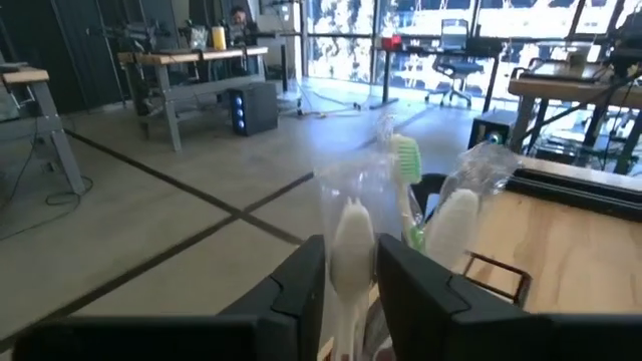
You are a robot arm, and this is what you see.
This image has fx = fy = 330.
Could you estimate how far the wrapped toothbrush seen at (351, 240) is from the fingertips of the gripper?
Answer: 0.5 in.
